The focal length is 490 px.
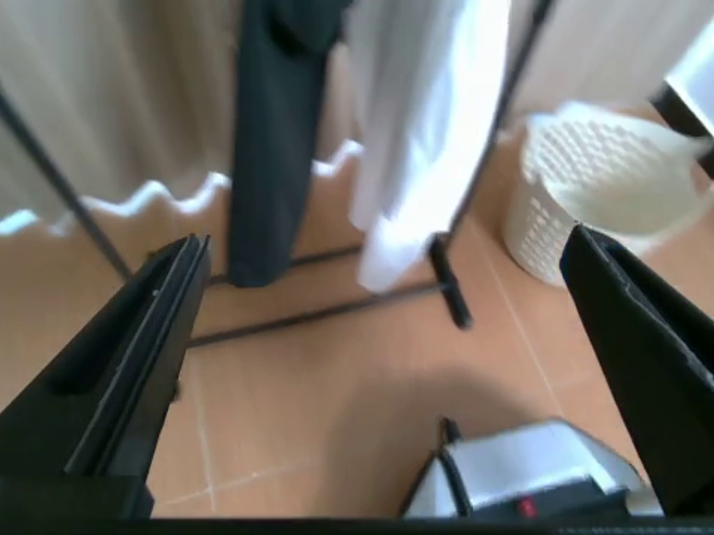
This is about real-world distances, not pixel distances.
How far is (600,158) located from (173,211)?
3.735 ft

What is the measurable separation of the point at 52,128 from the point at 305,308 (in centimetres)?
68.9

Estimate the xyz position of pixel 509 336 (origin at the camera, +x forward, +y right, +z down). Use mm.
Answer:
(1224, 381, 172)

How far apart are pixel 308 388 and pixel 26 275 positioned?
0.79m

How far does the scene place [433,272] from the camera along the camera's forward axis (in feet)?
4.25

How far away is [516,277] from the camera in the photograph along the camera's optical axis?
1.31m

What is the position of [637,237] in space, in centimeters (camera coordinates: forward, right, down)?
(109.7, 62.8, -6.9)

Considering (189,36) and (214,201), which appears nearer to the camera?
(189,36)

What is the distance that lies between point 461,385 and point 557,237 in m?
0.41

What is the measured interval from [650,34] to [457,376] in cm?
104.7

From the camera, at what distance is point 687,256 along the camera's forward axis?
4.380ft

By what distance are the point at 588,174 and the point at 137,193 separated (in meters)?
1.19

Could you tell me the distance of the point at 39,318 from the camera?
1.18 m

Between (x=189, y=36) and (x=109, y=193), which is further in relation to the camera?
(x=109, y=193)

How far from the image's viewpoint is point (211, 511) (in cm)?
101.4

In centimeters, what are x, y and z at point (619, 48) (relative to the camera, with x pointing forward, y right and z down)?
(132.8, 71.4, -59.8)

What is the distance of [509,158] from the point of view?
150.2cm

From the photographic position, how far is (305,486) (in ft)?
3.43

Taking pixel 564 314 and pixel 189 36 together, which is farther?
pixel 564 314

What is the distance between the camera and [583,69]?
1.37 metres

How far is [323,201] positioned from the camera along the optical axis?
1.38 metres
